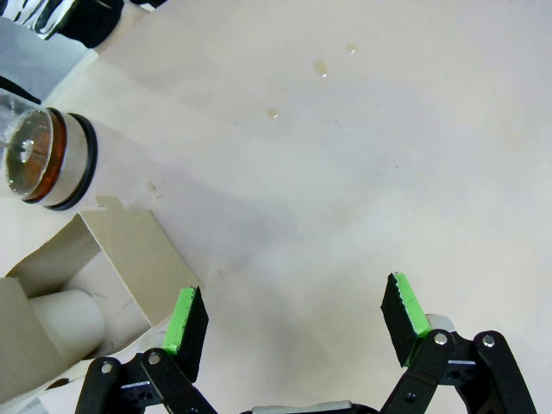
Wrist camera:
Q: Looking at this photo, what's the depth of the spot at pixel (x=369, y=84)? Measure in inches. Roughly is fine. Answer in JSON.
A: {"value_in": 10}
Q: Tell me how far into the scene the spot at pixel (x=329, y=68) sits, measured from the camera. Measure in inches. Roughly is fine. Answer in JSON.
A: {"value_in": 11}
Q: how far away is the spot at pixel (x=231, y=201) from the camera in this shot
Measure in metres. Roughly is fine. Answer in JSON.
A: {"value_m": 0.26}
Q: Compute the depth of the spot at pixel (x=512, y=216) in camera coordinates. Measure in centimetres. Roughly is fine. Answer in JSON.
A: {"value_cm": 24}
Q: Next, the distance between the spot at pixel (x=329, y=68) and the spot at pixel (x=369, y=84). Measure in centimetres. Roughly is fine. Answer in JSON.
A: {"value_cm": 4}
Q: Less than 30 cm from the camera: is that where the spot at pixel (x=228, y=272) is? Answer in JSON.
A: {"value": true}
